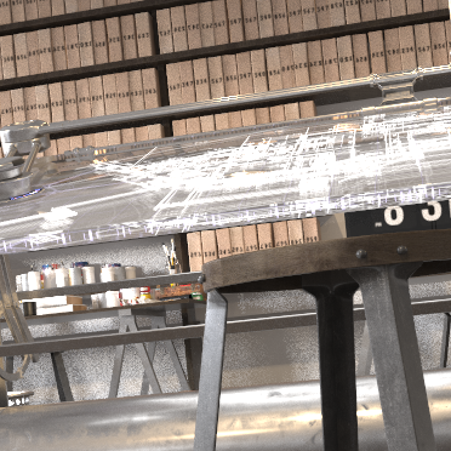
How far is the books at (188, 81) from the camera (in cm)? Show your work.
Edges: (185, 60), (189, 103)
Real size ≈ 20.9 cm
Apparent size = sqrt((189 - 185)^2 + (103 - 60)^2) = 43 px
Focal length ≈ 1070 px
Depth = focal length * real size / apparent size = 1070 * 20.9 / 43 = 520.1 cm
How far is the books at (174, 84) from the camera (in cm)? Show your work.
Edges: (173, 63), (177, 104)
Real size ≈ 20.2 cm
Apparent size = sqrt((177 - 173)^2 + (104 - 63)^2) = 41 px
Depth = focal length * real size / apparent size = 1070 * 20.2 / 41 = 527.2 cm
